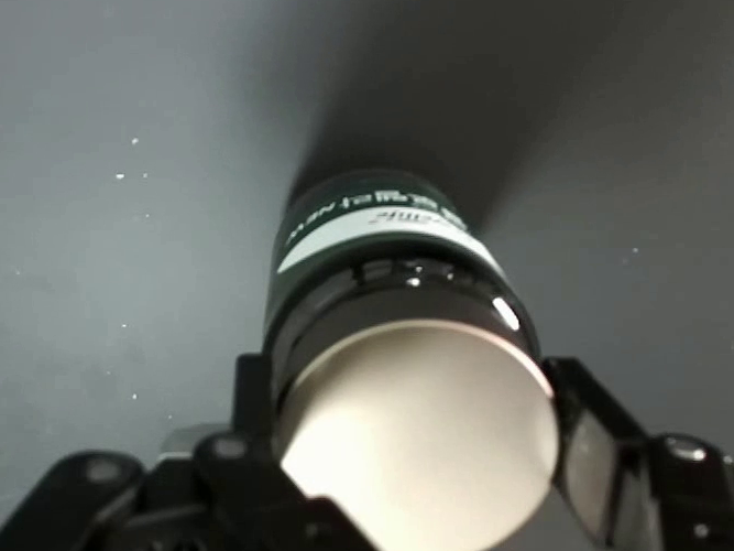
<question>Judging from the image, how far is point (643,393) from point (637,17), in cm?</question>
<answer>13.4</answer>
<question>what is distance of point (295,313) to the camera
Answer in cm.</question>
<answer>17.2</answer>
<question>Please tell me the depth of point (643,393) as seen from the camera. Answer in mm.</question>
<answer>311</answer>
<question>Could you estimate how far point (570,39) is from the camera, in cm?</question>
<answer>25.8</answer>
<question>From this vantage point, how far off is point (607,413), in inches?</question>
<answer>5.7</answer>
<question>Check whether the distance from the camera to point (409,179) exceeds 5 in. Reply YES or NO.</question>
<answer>YES.</answer>
